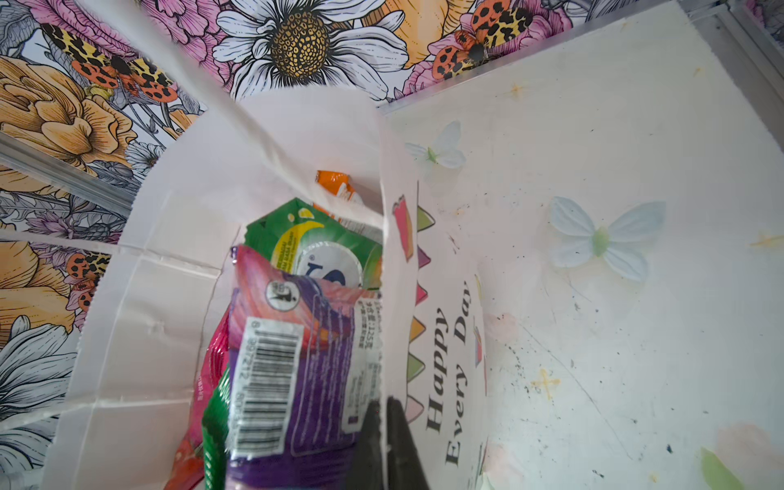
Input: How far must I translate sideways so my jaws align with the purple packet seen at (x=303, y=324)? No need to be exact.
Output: Left 25 millimeters
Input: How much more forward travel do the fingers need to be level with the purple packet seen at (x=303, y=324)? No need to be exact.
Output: 8 millimeters
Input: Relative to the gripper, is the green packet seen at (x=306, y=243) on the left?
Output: Yes
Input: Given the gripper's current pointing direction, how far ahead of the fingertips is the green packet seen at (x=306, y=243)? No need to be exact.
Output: 53 millimeters
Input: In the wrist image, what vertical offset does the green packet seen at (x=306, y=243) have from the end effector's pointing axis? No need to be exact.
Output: Up 37 millimeters
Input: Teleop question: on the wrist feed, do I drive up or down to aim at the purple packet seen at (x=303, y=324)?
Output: Up
